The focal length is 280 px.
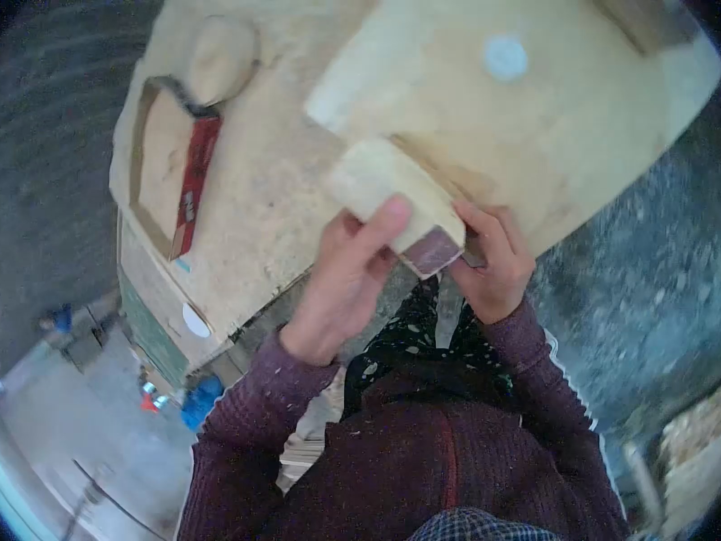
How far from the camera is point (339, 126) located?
26.5 cm

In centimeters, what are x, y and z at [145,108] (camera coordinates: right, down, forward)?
(-43.9, -33.6, 36.7)

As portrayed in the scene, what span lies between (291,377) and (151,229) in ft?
1.958

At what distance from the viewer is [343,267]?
188mm

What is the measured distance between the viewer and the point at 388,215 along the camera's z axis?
18.2cm

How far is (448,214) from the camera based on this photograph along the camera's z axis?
22.3cm

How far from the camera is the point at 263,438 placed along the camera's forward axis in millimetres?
234

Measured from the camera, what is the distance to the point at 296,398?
8.52 inches

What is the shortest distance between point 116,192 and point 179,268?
0.357 meters

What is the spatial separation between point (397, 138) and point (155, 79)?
0.487 metres

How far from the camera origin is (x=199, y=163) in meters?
0.378

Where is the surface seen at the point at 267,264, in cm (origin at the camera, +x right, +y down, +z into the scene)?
(-15.7, -1.1, 45.3)

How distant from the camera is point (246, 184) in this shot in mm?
394

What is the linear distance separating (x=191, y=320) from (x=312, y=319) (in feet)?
2.264

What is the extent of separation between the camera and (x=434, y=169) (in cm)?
25.5

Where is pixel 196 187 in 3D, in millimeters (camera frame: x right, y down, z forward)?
(-293, -150, 418)
